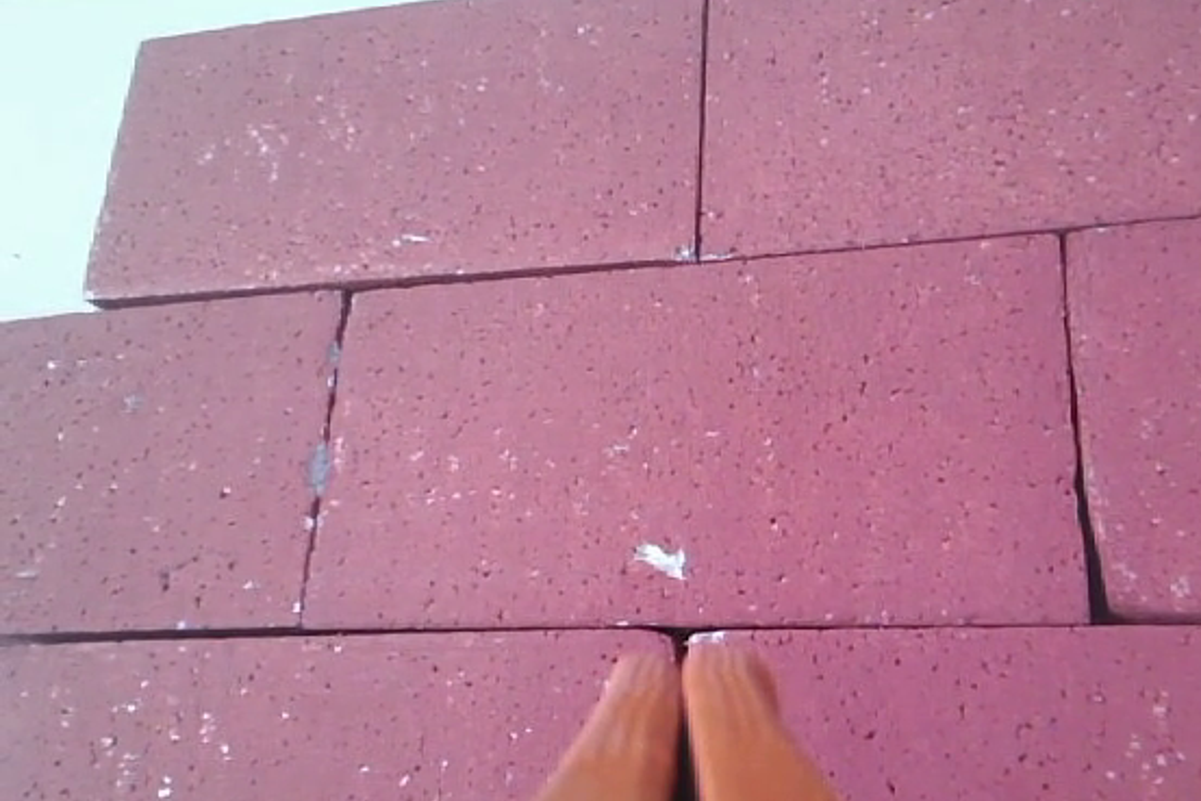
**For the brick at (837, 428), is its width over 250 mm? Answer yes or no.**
no

